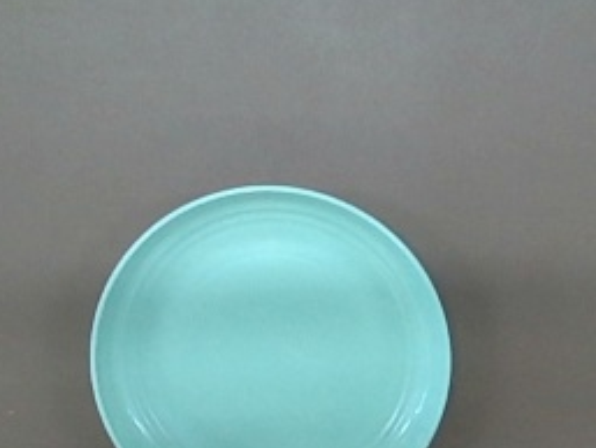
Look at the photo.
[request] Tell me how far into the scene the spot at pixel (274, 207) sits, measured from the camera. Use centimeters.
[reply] 49.3 centimeters, roughly.
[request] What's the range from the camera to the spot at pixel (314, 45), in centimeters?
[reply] It's roughly 49.5 centimeters from the lens.
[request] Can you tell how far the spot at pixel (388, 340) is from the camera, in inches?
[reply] Somewhere near 19.9 inches.
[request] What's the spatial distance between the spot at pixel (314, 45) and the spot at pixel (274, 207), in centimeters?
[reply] Just about 8.9 centimeters.
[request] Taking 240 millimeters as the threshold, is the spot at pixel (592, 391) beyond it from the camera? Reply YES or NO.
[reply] YES
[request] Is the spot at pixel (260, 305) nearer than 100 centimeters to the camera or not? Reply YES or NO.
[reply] YES
